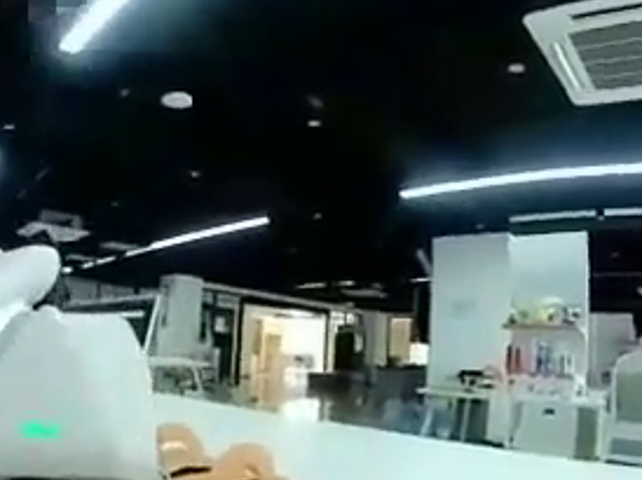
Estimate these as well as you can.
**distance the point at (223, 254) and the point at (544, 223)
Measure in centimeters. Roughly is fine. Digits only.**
345

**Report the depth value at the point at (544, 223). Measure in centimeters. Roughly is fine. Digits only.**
466

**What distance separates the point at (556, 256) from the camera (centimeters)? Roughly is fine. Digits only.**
388

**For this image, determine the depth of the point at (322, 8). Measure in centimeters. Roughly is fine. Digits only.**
239

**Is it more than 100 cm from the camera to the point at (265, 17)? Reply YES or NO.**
YES

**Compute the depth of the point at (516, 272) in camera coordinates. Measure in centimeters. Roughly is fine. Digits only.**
410

